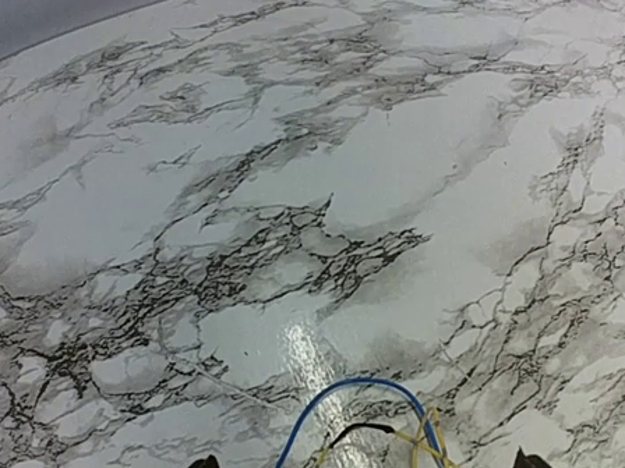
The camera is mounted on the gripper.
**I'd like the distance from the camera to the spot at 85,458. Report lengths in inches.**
7.2 in

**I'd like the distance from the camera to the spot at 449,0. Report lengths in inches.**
15.1 in

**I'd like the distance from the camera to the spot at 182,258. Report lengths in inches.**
9.4 in

